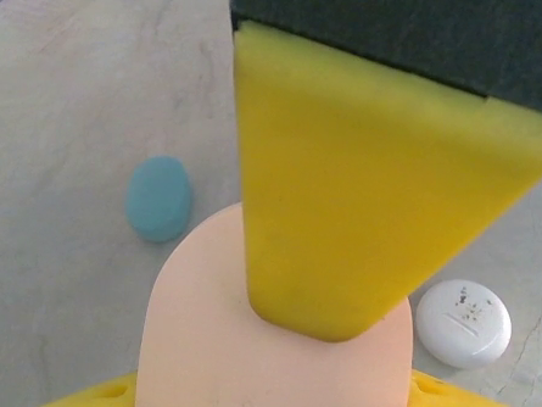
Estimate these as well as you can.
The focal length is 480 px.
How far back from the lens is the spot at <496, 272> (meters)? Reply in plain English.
From the lens, the spot at <496, 272> is about 0.291 m away.

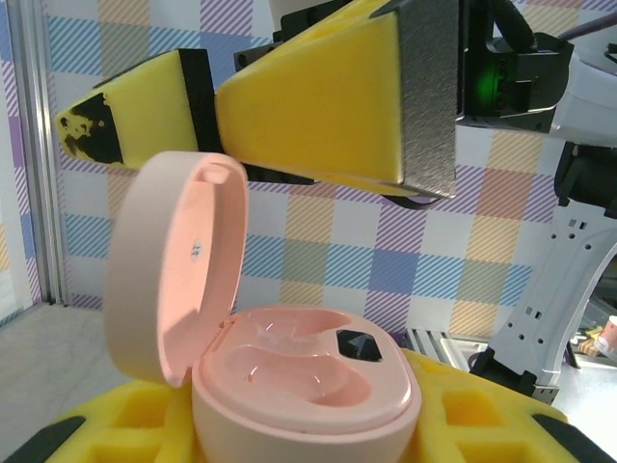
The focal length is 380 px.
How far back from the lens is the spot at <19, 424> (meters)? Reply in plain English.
From the lens, the spot at <19, 424> is about 0.458 m away.

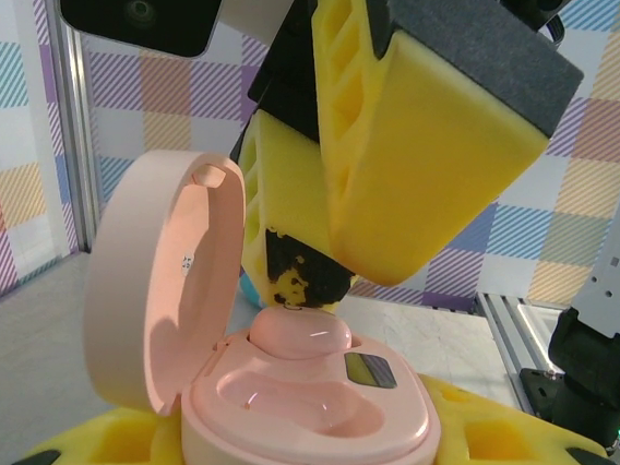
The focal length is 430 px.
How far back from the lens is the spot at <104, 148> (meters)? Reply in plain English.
From the lens, the spot at <104, 148> is about 0.776 m away.

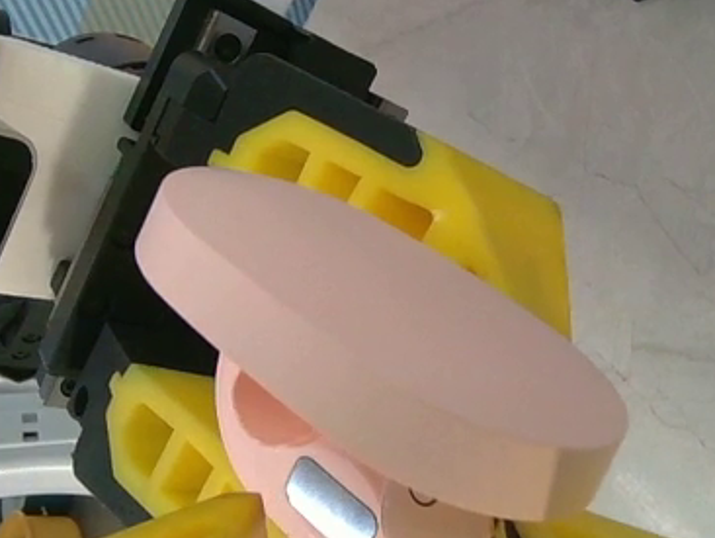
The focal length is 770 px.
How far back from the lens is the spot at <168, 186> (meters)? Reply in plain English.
From the lens, the spot at <168, 186> is about 0.084 m away.

